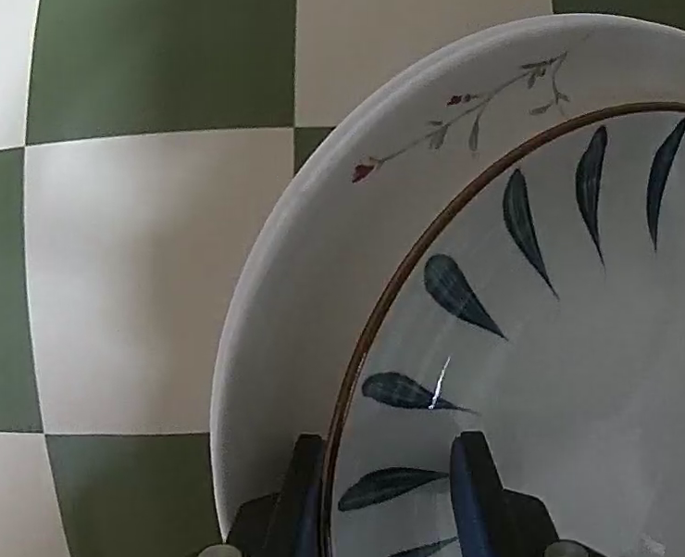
Need depth of the point at [258, 219] from the camera. Answer: Roughly 141 mm from the viewpoint.
Need depth of the point at [313, 237] from the camera. Answer: Roughly 103 mm from the viewpoint.
Need depth of the point at [541, 337] from the camera. Answer: Roughly 126 mm from the viewpoint.
Need depth of the point at [271, 544] from the camera. Answer: Roughly 81 mm from the viewpoint.
Need depth of the point at [367, 447] from the camera. Answer: Roughly 111 mm from the viewpoint.
Need depth of the point at [548, 285] from the camera. Answer: Roughly 124 mm from the viewpoint.
What depth does the camera see the point at [7, 524] at? Answer: About 138 mm.
